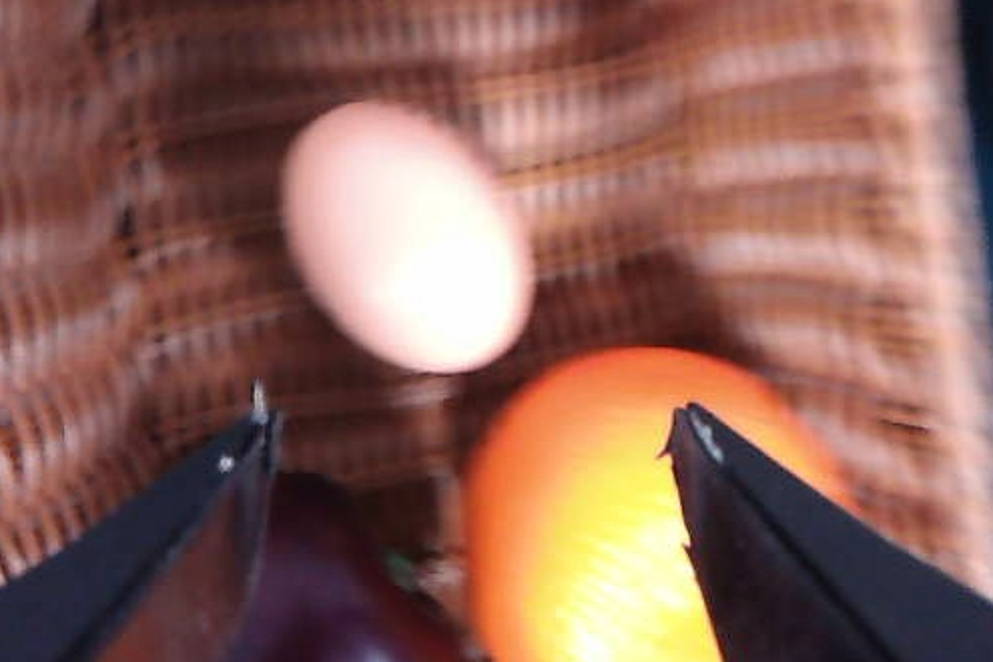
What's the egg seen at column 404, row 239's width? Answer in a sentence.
I'd say 4.4 centimetres.
